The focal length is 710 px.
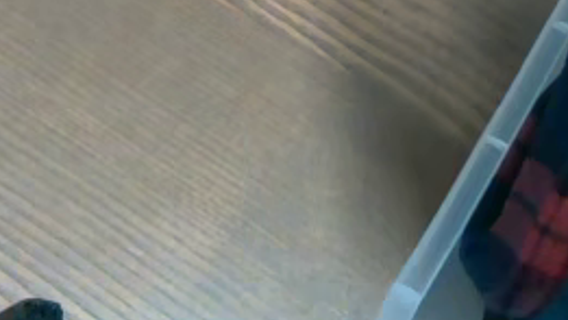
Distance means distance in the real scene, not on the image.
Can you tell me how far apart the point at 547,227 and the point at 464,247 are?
3.4 cm

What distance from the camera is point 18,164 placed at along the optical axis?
37.1 cm

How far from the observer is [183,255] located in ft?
1.173

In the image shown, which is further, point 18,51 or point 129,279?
point 18,51

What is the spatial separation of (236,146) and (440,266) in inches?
6.79

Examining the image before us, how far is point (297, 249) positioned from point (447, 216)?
14.4cm

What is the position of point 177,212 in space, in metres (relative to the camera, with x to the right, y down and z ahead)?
(-0.050, 0.025, 0.363)

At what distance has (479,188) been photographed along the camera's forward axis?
0.222 meters

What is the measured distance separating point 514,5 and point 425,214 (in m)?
0.131

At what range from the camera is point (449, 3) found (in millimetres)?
383

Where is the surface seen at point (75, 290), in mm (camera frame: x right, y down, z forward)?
(-96, 60, 356)

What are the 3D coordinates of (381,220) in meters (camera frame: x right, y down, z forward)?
(0.050, 0.030, 0.356)

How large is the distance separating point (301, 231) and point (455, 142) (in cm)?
9.2

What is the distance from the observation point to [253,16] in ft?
1.267

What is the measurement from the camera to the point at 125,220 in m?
0.363

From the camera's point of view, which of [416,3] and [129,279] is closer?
[129,279]

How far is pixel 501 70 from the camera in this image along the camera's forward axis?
14.62 inches

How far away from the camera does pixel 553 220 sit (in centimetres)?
23.4

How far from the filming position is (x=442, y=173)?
360mm

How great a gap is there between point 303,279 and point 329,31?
5.18 inches
